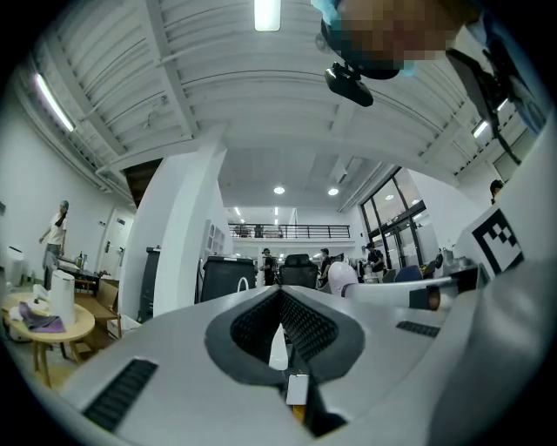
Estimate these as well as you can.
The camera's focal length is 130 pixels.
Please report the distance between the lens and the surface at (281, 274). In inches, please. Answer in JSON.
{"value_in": 63.7}
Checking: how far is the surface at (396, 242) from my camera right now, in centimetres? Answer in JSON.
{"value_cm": 398.8}
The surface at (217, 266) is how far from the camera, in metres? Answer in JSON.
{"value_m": 1.194}
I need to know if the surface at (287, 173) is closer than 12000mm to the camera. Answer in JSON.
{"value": true}
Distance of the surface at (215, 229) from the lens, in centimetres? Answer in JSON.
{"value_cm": 262.7}
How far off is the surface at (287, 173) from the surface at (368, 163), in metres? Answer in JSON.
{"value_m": 3.423}
